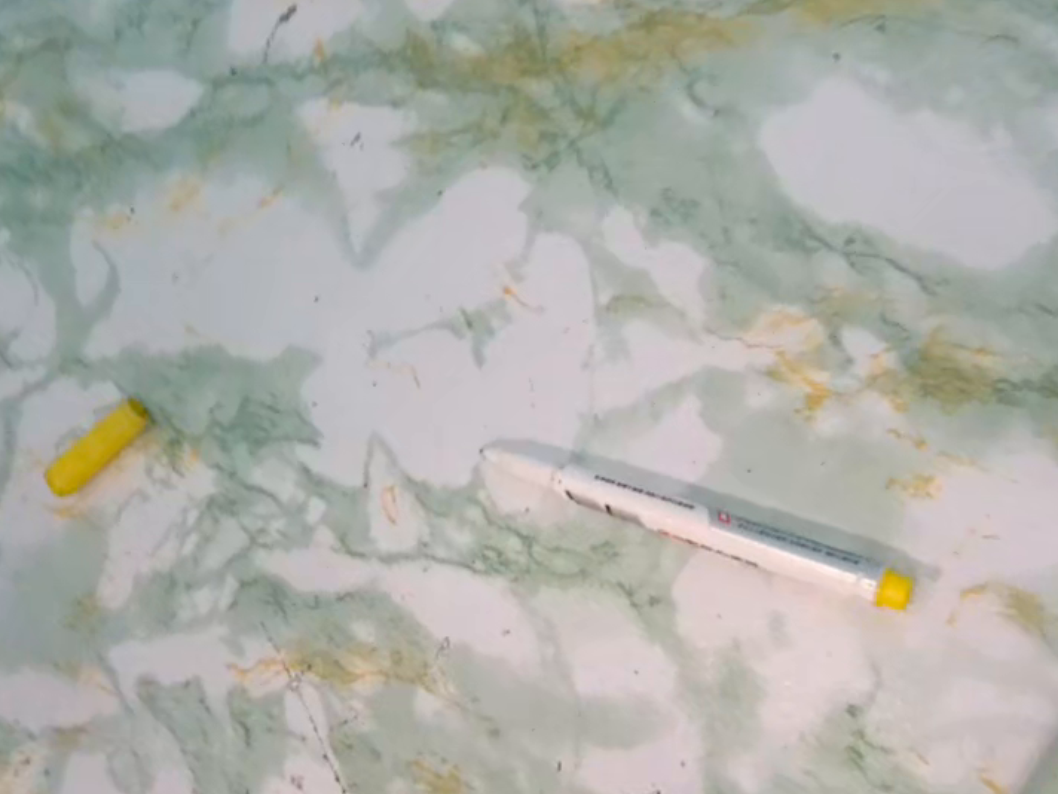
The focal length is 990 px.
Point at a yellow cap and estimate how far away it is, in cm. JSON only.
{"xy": [118, 428], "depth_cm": 34.3}
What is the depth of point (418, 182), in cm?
32.4
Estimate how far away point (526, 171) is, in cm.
31.1
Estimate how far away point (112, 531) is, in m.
0.346
